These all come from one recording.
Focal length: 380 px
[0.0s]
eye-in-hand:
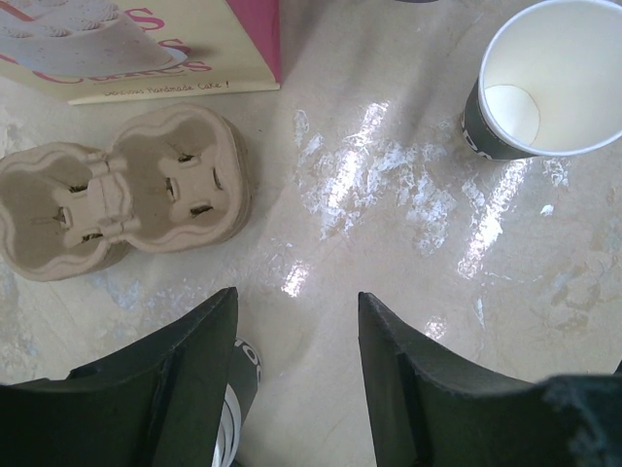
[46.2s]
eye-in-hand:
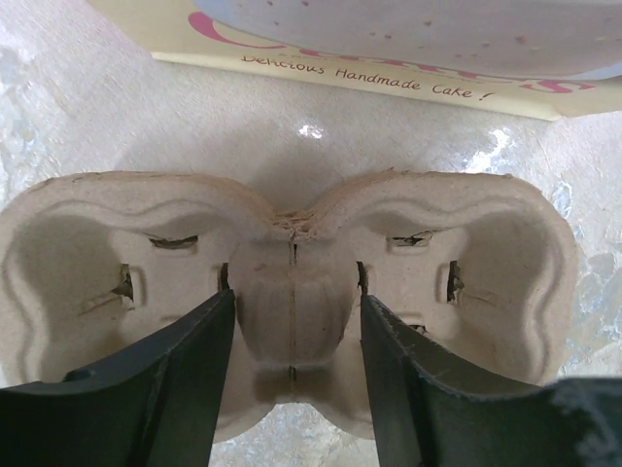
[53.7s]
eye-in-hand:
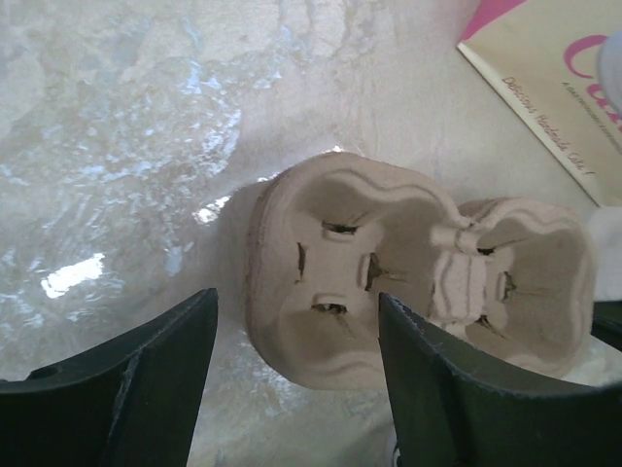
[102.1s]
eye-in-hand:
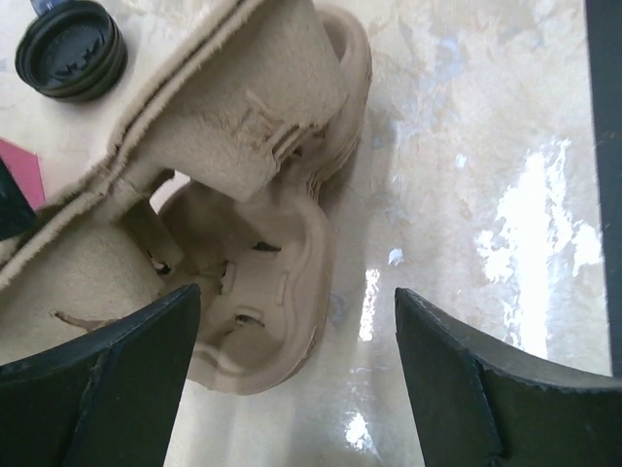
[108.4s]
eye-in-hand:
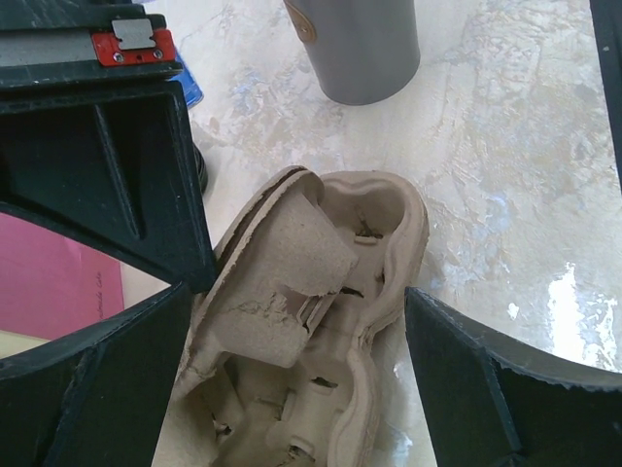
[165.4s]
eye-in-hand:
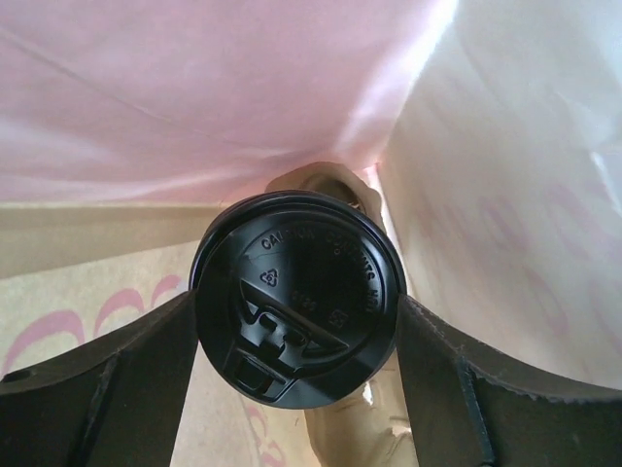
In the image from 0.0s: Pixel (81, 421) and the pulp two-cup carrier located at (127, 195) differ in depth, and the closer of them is pixel (81, 421).
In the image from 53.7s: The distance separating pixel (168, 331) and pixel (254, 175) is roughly 138 millimetres.
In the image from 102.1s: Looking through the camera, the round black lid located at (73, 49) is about 336 millimetres away.
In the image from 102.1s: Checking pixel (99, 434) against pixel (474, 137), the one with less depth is pixel (99, 434).
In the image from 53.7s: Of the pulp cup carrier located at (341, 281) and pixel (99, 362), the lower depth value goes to pixel (99, 362).
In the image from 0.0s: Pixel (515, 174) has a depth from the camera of 314 millimetres.
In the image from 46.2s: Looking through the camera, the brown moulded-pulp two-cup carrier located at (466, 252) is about 176 millimetres away.
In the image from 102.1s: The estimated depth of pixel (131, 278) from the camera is 150 millimetres.
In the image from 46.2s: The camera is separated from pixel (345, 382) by 149 millimetres.
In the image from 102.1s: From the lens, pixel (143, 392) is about 99 millimetres away.
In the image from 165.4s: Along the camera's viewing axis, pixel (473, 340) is 94 millimetres out.
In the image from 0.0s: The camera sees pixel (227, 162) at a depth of 273 millimetres.
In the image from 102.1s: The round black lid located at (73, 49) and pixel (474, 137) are 349 millimetres apart.
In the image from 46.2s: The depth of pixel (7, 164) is 188 millimetres.
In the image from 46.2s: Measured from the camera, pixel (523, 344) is 151 millimetres away.
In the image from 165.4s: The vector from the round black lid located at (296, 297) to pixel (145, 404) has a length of 63 millimetres.
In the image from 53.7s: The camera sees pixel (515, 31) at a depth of 243 millimetres.
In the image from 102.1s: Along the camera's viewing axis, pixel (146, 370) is 101 millimetres out.
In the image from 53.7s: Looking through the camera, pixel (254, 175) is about 223 millimetres away.
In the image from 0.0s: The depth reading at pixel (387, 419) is 92 millimetres.
